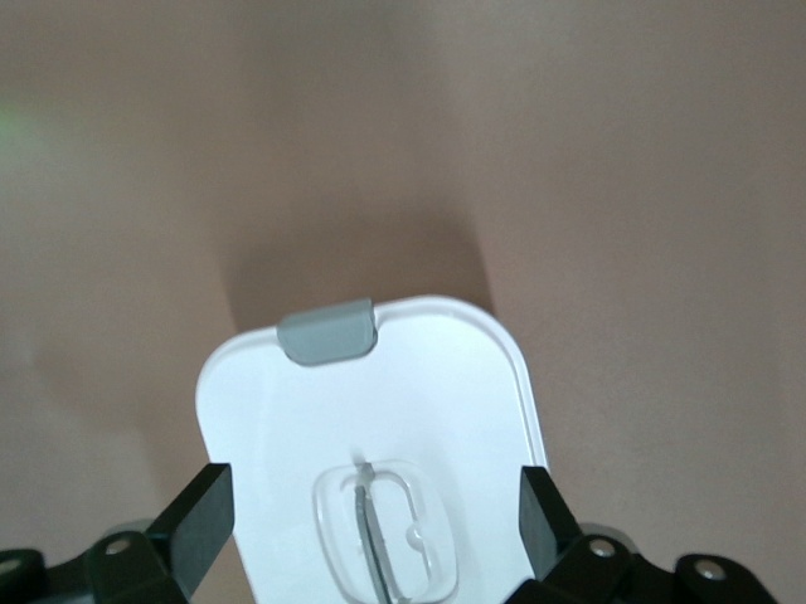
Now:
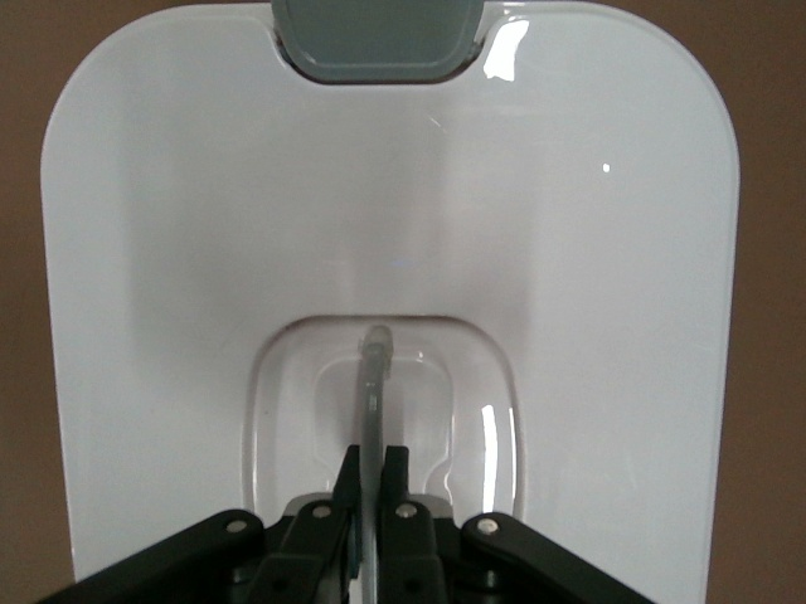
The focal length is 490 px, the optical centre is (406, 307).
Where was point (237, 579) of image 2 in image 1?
on the gripper
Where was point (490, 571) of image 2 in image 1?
on the gripper
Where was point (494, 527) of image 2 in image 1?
on the gripper
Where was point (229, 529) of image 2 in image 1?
on the gripper
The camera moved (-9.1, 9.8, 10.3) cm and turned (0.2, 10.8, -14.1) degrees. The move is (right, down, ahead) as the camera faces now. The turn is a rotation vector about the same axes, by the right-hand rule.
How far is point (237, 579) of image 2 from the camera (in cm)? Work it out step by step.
Match in image 1: it moves with the camera, so can't triangulate
Estimated depth ≈ 10.7 cm
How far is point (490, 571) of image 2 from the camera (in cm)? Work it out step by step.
Match in image 1: it moves with the camera, so can't triangulate
Estimated depth ≈ 10.4 cm
